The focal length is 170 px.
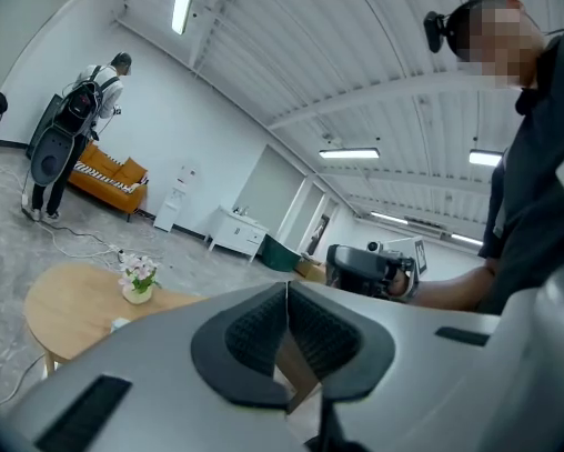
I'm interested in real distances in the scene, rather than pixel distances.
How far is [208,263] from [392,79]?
338.7 centimetres

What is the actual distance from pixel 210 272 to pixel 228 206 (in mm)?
1613

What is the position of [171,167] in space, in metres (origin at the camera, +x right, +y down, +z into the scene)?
(-1.978, -1.000, 2.553)

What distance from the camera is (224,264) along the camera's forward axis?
273.8 centimetres

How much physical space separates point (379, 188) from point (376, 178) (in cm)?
84.1

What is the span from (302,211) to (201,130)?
10.883 feet

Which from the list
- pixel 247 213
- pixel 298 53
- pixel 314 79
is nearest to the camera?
pixel 298 53

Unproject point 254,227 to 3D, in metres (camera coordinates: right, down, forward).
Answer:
(-0.555, 0.027, 3.389)

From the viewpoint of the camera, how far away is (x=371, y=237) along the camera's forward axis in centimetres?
537.1

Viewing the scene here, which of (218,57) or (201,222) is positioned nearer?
(218,57)

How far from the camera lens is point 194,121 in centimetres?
251.2

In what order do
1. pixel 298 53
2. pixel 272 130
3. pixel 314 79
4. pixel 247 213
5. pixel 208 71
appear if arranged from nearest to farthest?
1. pixel 298 53
2. pixel 314 79
3. pixel 208 71
4. pixel 272 130
5. pixel 247 213

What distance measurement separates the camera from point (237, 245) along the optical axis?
3.275 metres

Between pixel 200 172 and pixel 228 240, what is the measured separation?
1.393m

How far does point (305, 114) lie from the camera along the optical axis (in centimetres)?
223.5

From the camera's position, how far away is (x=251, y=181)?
11.739 ft

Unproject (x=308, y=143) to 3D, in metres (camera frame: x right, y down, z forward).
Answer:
(0.586, -1.850, 3.447)

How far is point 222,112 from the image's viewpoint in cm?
272.7

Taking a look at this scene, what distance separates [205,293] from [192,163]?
2108 millimetres

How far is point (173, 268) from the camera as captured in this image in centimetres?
178.6

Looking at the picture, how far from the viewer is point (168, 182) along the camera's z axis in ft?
8.536

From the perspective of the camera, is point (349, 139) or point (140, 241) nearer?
point (140, 241)
